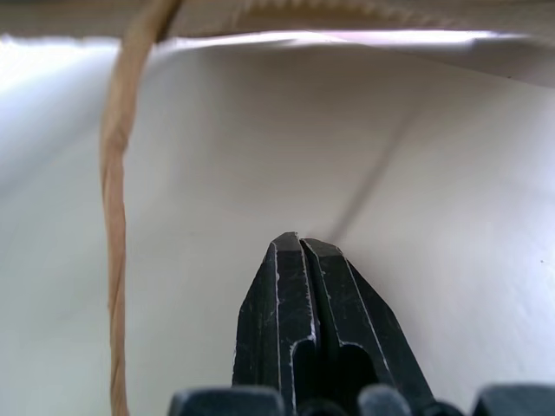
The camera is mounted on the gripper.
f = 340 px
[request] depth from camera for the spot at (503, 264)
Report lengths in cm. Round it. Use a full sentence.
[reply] From where the picture was taken, the spot at (503, 264) is about 9 cm away.
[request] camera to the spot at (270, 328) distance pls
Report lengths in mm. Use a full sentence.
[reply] The camera sees the spot at (270, 328) at a depth of 60 mm.
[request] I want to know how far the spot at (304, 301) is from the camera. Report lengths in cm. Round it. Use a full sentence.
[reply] The estimated depth of the spot at (304, 301) from the camera is 6 cm.
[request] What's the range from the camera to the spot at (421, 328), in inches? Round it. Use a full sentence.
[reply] The depth of the spot at (421, 328) is 3 in.
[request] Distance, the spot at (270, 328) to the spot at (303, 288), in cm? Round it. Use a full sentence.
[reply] The distance separating the spot at (270, 328) and the spot at (303, 288) is roughly 1 cm.
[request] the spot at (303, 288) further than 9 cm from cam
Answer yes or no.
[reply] No
